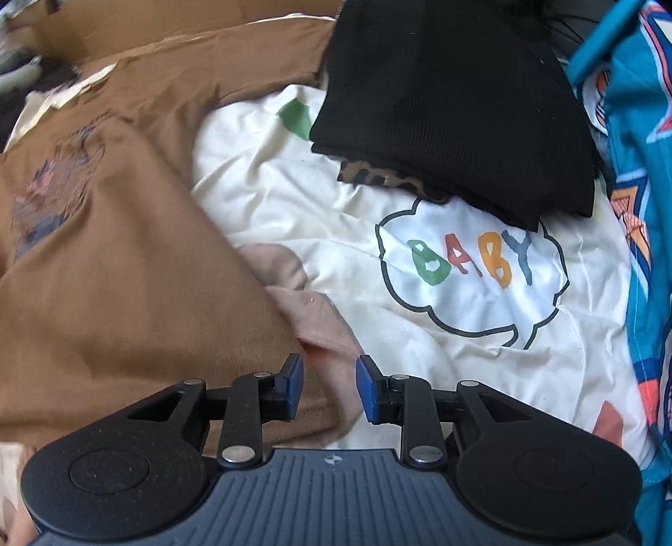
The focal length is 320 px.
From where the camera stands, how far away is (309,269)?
0.23m

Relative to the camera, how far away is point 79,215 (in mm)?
230

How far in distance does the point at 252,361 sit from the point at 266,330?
0.02 m

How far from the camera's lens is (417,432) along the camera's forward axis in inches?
2.44

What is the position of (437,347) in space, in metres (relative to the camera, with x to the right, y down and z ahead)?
(0.068, 0.049, 0.200)

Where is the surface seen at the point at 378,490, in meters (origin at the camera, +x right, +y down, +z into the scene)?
(0.008, 0.038, 0.045)

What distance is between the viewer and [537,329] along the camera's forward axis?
0.21m

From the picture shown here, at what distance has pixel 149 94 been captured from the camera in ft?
1.10

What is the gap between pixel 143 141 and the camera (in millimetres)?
261

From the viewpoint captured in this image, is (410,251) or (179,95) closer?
(410,251)

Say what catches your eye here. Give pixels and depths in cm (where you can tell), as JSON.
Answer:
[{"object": "blue patterned fabric", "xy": [642, 176]}, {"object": "folded black garment", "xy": [459, 98], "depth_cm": 22.0}]

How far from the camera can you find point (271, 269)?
23.0 cm

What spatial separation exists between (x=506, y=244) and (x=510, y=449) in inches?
9.09

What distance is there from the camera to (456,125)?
0.721 ft

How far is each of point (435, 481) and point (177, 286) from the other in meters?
0.20

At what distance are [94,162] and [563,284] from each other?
52.5 centimetres

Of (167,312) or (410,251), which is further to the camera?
(410,251)

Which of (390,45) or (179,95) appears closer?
(390,45)
